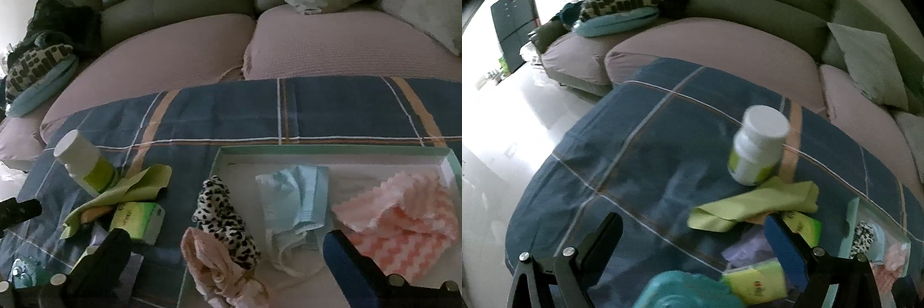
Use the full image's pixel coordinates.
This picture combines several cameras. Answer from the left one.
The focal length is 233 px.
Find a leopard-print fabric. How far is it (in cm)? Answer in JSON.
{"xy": [225, 229], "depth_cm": 18.4}
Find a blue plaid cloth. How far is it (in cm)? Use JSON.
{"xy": [334, 108], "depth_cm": 30.0}
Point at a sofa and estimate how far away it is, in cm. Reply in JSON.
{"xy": [183, 40], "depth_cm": 63.2}
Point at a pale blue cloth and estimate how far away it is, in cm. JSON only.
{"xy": [297, 202], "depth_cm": 20.2}
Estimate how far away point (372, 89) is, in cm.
30.9
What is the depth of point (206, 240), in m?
0.16
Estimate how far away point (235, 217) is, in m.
0.20
